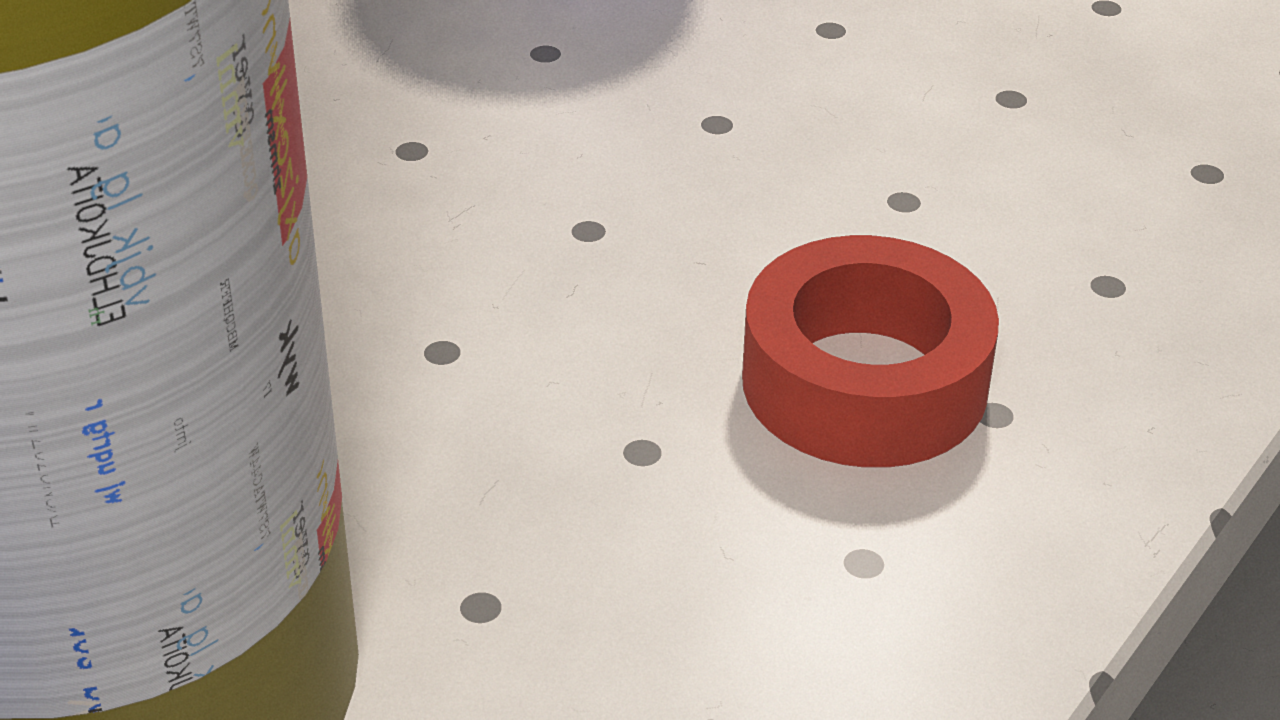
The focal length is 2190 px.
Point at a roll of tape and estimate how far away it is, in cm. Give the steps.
Pixel: (862, 396)
Endpoints: (744, 337), (992, 365)
Apparent size = √((992 - 744)² + (365 - 337)²) = 250 px
Actual size ≈ 4.9 cm
Depth = focal length · actual size / apparent size = 2190 · 4.9 / 250 = 42.9 cm
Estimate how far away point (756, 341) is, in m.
0.44
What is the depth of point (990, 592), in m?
0.41
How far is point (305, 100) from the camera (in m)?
0.53
